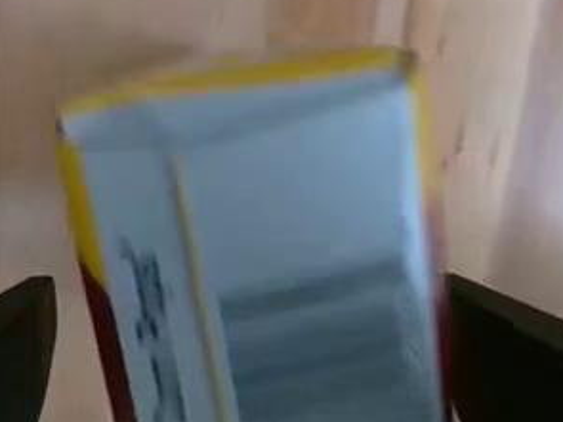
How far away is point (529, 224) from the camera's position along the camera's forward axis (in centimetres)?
23.2

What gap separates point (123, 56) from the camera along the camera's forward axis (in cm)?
17.4

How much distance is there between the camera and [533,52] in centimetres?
21.3

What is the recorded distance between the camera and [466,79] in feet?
0.685

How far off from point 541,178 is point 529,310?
148 millimetres

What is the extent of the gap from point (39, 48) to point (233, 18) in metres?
0.057

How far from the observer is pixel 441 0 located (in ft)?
0.651

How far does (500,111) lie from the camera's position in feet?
0.708

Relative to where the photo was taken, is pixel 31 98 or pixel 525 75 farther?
pixel 525 75

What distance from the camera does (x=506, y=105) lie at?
21.6cm

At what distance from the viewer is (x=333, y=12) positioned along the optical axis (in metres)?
0.189

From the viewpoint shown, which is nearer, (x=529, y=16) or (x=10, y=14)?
(x=10, y=14)

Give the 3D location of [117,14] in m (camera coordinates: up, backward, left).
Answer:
(0.056, -0.170, 0.047)

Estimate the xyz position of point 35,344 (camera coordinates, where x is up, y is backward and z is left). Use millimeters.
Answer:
(-20, -90, 37)

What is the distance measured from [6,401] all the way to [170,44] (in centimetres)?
12.3

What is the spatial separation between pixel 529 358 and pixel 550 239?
0.165 meters

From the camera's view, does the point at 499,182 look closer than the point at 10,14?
No
